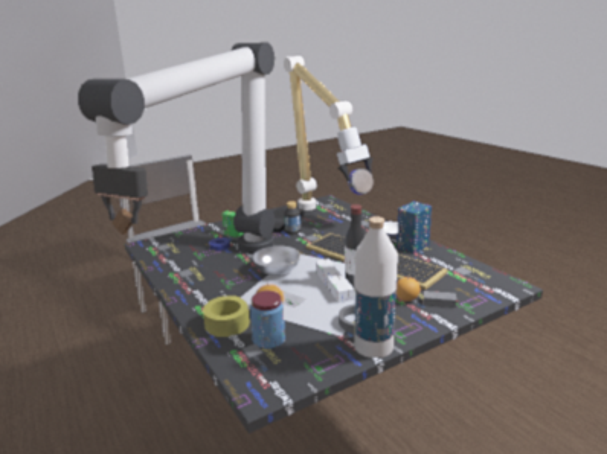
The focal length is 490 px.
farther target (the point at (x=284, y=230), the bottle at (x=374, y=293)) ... The point at (x=284, y=230).
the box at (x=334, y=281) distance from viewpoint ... 4 ft.
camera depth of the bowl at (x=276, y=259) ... 5 ft.
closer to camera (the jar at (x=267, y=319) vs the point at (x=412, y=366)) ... The jar at (x=267, y=319).
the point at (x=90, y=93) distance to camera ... 3 ft.
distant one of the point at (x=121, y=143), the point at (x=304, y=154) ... The point at (x=304, y=154).
